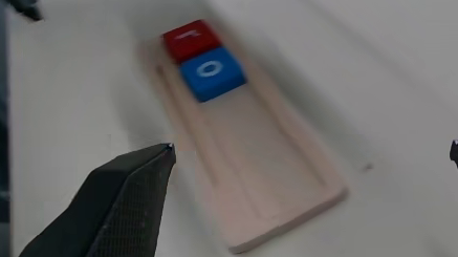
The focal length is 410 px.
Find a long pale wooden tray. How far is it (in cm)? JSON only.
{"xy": [252, 211], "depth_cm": 19.7}
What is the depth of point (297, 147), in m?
0.220
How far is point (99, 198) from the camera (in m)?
0.069
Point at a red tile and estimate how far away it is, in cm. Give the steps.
Pixel: (191, 39)
Endpoints: (167, 50), (211, 31)
Size in the image = sqrt((211 - 167)^2 + (50 - 31)^2) = 48 px
Actual size: about 3.1 cm
Distance = focal length * actual size / size in the image = 410 * 3.1 / 48 = 26.5 cm
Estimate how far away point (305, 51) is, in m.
0.274
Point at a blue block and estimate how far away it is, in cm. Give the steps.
Pixel: (212, 72)
Endpoints: (187, 85), (237, 62)
Size in the image = sqrt((237 - 187)^2 + (85 - 62)^2) = 55 px
Actual size: about 3.2 cm
Distance = focal length * actual size / size in the image = 410 * 3.2 / 55 = 23.9 cm
